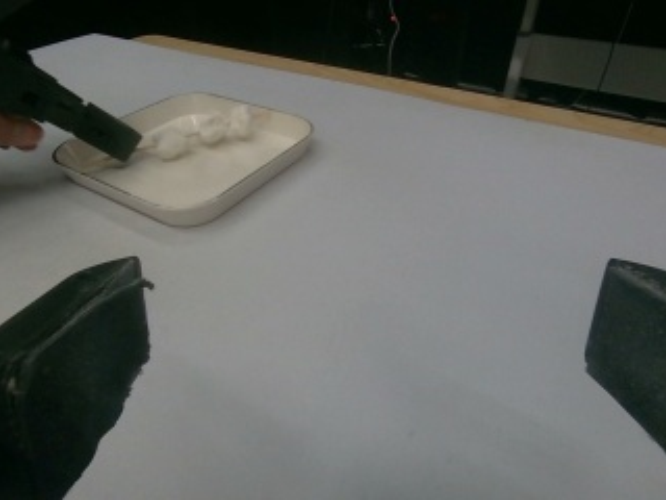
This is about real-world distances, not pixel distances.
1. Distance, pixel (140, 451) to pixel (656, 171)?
0.371 metres
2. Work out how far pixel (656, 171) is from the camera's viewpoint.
0.331 metres
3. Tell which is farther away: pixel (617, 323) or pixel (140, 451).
Pixel (140, 451)
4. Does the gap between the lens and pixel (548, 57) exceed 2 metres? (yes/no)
No
